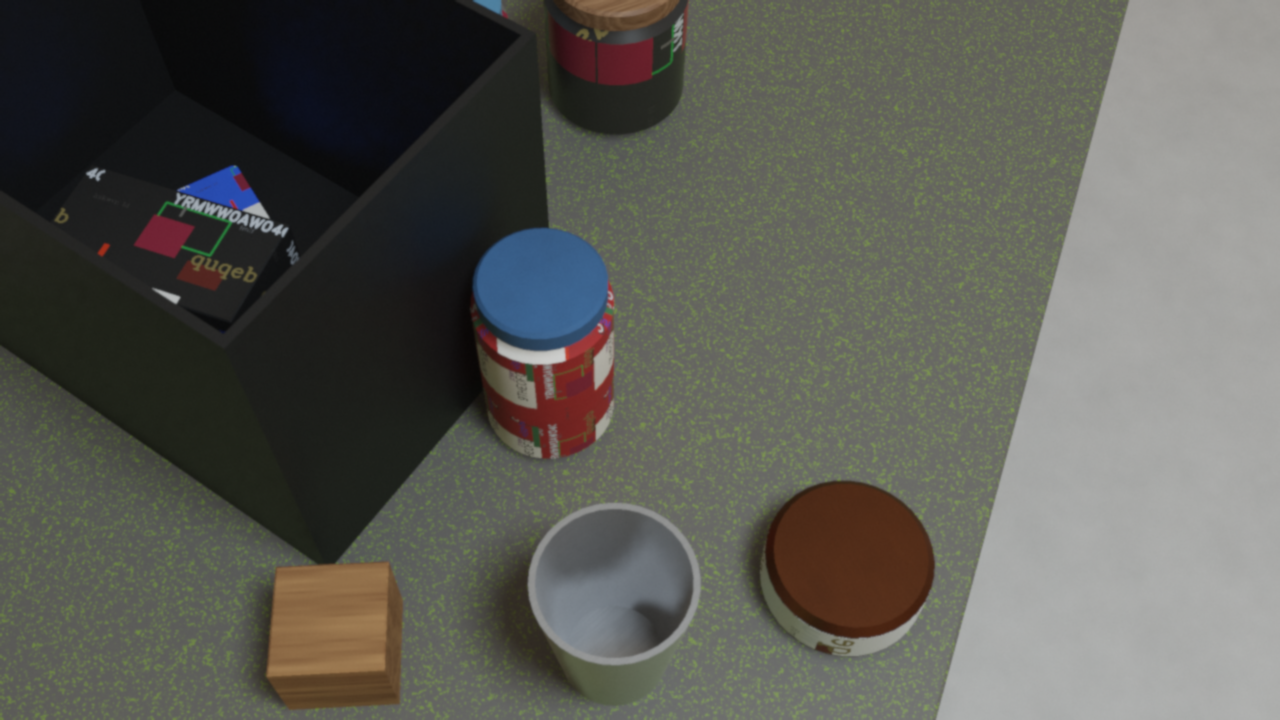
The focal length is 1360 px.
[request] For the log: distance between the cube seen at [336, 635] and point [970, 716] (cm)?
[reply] 87.0
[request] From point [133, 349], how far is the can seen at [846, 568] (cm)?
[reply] 35.1
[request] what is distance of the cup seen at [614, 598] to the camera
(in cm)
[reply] 68.5
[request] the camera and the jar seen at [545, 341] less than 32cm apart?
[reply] No
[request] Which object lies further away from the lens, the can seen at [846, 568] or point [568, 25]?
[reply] point [568, 25]
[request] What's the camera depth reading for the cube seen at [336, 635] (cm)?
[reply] 62.9
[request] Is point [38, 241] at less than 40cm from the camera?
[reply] No
